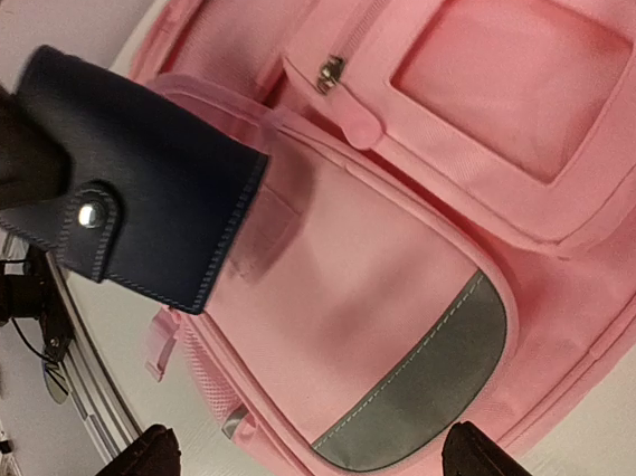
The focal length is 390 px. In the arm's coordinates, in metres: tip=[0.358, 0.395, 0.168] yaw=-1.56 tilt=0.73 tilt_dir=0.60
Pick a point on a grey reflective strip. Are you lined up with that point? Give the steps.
Grey reflective strip: at (424, 396)
Where the gripper would land if it went straight down: (382, 397)
Offset right in the image: about 0.017 m
Offset up in the image: about 0.002 m
Image right, in the arm's axes = (cos(yaw), sin(yaw)) = (cos(-1.56), sin(-1.56)) = (0.011, -1.000)
Image up, in the arm's axes = (-sin(yaw), cos(yaw)) = (1.000, 0.011)
Move = offset right * image right + offset up * image up = 0.017 * (0.011, -1.000) + 0.002 * (1.000, 0.011) = (0.002, -0.017) m
Goal = tip + move = (0.358, 0.395) + (0.002, -0.017) = (0.360, 0.378) m
Length of the move = sqrt(0.002^2 + (-0.017)^2) = 0.017 m
Lined up (within 0.02 m)? 0.017 < 0.02, so yes
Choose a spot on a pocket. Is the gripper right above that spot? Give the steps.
Pocket: at (518, 97)
Where the gripper would land if it went straight down: (382, 397)
Offset right in the image: about 0.059 m
Offset up in the image: about 0.110 m
Image right, in the arm's axes = (cos(yaw), sin(yaw)) = (cos(-1.56), sin(-1.56)) = (0.011, -1.000)
Image up, in the arm's axes = (-sin(yaw), cos(yaw)) = (1.000, 0.011)
Move = offset right * image right + offset up * image up = 0.059 * (0.011, -1.000) + 0.110 * (1.000, 0.011) = (0.111, -0.058) m
Goal = tip + move = (0.358, 0.395) + (0.111, -0.058) = (0.469, 0.337) m
Length of the move = sqrt(0.111^2 + (-0.058)^2) = 0.125 m
Lined up (within 0.02 m)? 0.125 >= 0.02, so no
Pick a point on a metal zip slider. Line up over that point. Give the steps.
Metal zip slider: at (331, 72)
Where the gripper would land if it went straight down: (382, 397)
Offset right in the image: about -0.014 m
Offset up in the image: about 0.134 m
Image right, in the arm's axes = (cos(yaw), sin(yaw)) = (cos(-1.56), sin(-1.56)) = (0.011, -1.000)
Image up, in the arm's axes = (-sin(yaw), cos(yaw)) = (1.000, 0.011)
Move = offset right * image right + offset up * image up = -0.014 * (0.011, -1.000) + 0.134 * (1.000, 0.011) = (0.134, 0.015) m
Goal = tip + move = (0.358, 0.395) + (0.134, 0.015) = (0.492, 0.410) m
Length of the move = sqrt(0.134^2 + 0.015^2) = 0.135 m
Already lined up (within 0.02 m)? 0.135 >= 0.02, so no
